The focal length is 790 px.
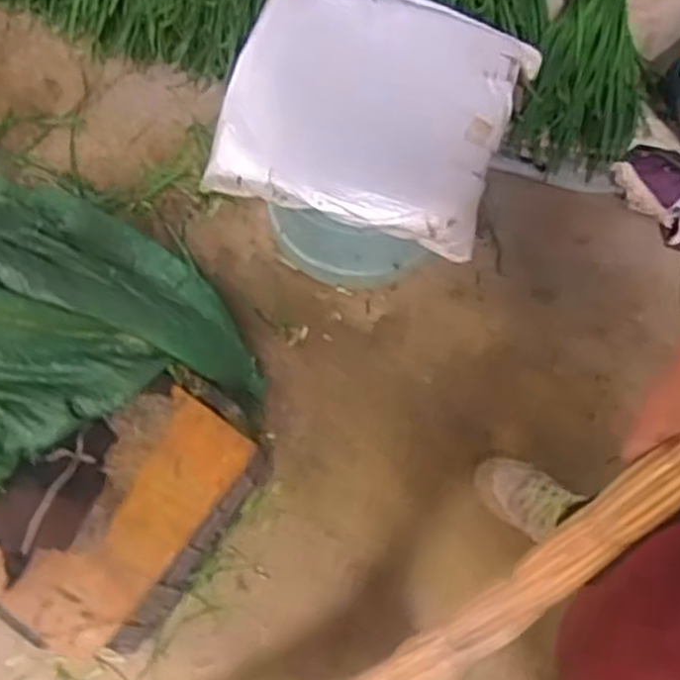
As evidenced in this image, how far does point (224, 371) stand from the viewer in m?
0.983

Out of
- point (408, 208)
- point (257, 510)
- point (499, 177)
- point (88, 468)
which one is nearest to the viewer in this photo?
point (88, 468)

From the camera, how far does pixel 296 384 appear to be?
47.94 inches

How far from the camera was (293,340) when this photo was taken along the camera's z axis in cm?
124.3

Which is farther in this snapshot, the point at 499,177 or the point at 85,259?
the point at 499,177

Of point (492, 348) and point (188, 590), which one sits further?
point (492, 348)

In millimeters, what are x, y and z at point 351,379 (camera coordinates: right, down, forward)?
(19, 62, 1225)

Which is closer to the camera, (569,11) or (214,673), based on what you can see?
(214,673)

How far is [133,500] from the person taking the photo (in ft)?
2.877

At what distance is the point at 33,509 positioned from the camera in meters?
0.843

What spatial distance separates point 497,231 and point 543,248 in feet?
0.266

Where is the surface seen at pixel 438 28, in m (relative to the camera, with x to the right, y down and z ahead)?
(0.134, -0.419, 1.075)

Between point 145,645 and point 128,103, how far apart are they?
2.901 feet

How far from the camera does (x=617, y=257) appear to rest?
126.3cm

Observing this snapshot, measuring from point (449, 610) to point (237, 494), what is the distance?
340 millimetres

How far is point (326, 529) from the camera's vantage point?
3.705ft

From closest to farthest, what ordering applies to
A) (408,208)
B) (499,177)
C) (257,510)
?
(408,208) < (257,510) < (499,177)

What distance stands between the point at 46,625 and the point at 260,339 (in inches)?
21.16

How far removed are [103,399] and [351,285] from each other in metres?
0.486

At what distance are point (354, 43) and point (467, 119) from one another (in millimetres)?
186

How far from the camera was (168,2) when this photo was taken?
4.297 ft

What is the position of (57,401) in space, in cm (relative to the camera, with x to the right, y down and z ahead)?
(-30.5, 6.7, 87.1)

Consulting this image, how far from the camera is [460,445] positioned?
1.187 meters
